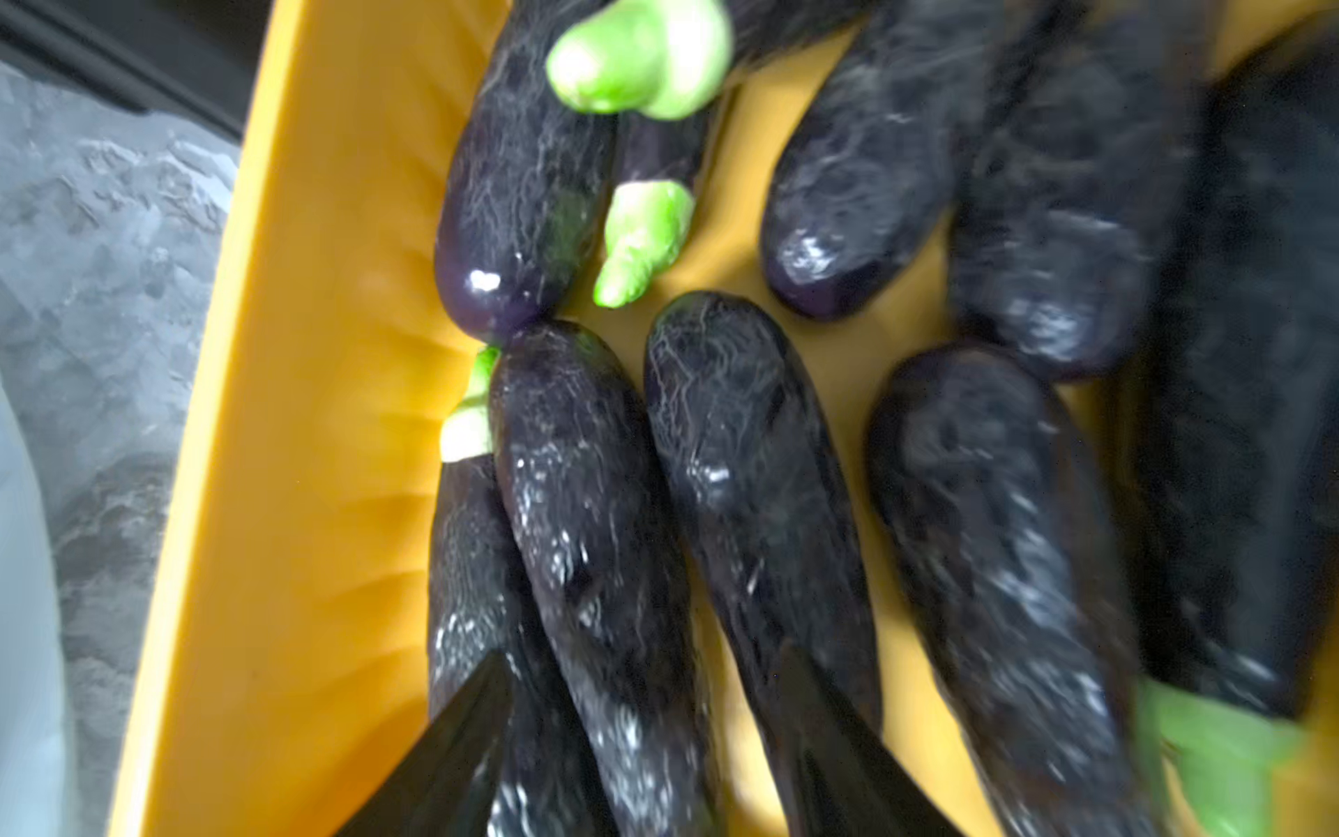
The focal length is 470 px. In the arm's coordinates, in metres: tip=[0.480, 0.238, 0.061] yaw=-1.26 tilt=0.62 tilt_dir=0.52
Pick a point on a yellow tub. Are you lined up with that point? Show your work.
Yellow tub: pixel (281, 707)
Going straight down, the gripper lands at: (655, 670)
Gap right in the image ~ -0.083 m
Gap up in the image ~ -0.010 m
Image right, in the arm's axes = (cos(yaw), sin(yaw)) = (cos(-1.26), sin(-1.26)) = (0.306, -0.952)
Image up, in the arm's axes = (-sin(yaw), cos(yaw)) = (0.952, 0.306)
Move = gap right * image right + gap up * image up = -0.083 * (0.306, -0.952) + (-0.010) * (0.952, 0.306) = (-0.035, 0.076) m
New position = tip + move = (0.480, 0.238) + (-0.035, 0.076) = (0.445, 0.314) m
Length of the move = sqrt((-0.035)**2 + 0.076**2) = 0.084 m
Lined up (within 0.02 m)? 0.084 >= 0.02, so no
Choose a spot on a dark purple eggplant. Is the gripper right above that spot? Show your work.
Dark purple eggplant: pixel (987, 492)
Going straight down, the gripper lands at: (655, 670)
Gap right in the image ~ 0.067 m
Gap up in the image ~ 0.036 m
Image right, in the arm's axes = (cos(yaw), sin(yaw)) = (cos(-1.26), sin(-1.26)) = (0.306, -0.952)
Image up, in the arm's axes = (-sin(yaw), cos(yaw)) = (0.952, 0.306)
Move = gap right * image right + gap up * image up = 0.067 * (0.306, -0.952) + 0.036 * (0.952, 0.306) = (0.055, -0.053) m
New position = tip + move = (0.480, 0.238) + (0.055, -0.053) = (0.535, 0.185) m
Length of the move = sqrt(0.055**2 + (-0.053)**2) = 0.076 m
Lined up (within 0.02 m)? 0.076 >= 0.02, so no
